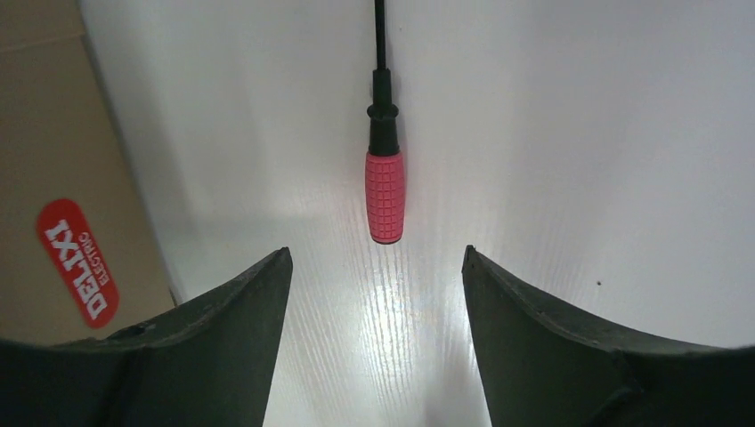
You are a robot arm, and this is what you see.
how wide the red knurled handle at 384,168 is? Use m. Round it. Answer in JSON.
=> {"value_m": 0.02}
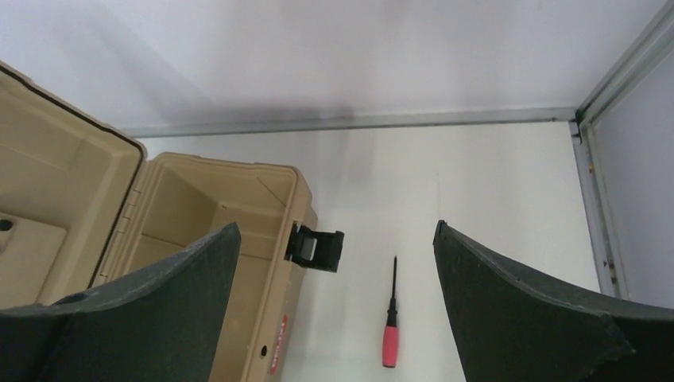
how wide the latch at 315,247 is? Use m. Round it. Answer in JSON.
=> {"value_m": 0.07}
